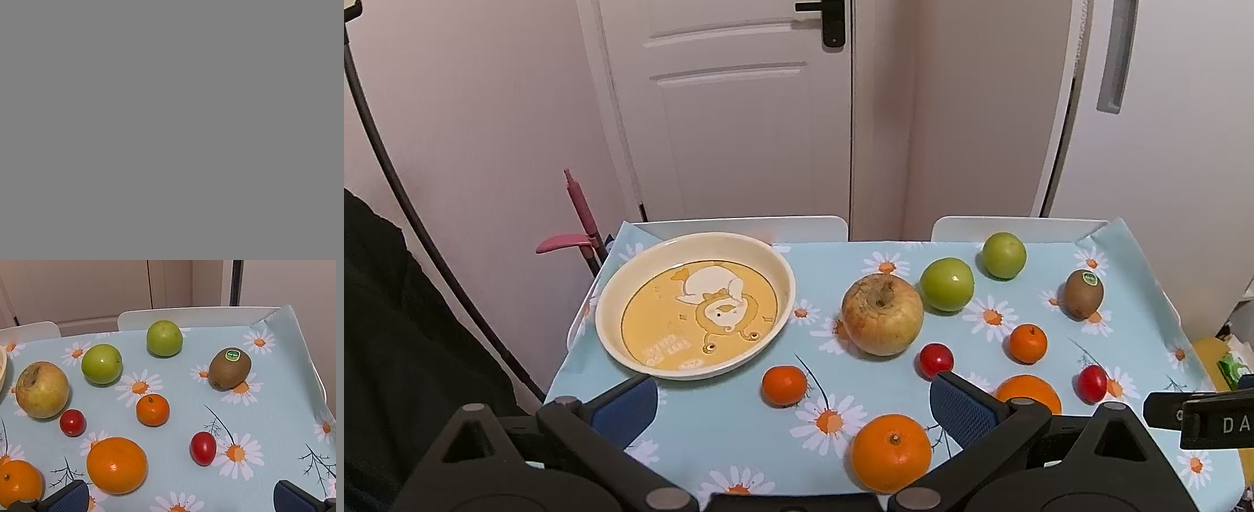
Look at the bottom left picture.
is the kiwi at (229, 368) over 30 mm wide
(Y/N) Y
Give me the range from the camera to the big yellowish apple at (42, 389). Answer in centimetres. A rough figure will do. 32 cm
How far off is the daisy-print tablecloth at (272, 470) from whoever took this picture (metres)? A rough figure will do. 0.31 m
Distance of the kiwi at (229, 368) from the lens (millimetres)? 360 mm
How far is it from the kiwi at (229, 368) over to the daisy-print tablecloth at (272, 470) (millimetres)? 137 mm
